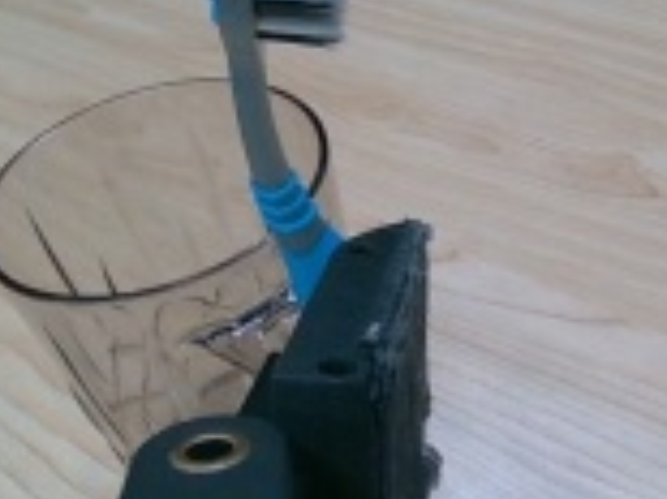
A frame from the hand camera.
(1) What's the depth of the spot at pixel column 324, row 58 in this frame?
A: 0.130 m
B: 0.442 m
C: 0.240 m
Solution: B
(2) What's the depth of the spot at pixel column 169, row 40 in this frame?
A: 0.238 m
B: 0.976 m
C: 0.118 m
D: 0.482 m
Solution: D
(3) What's the depth of the spot at pixel column 230, row 307 in this frame?
A: 0.420 m
B: 0.194 m
Solution: B
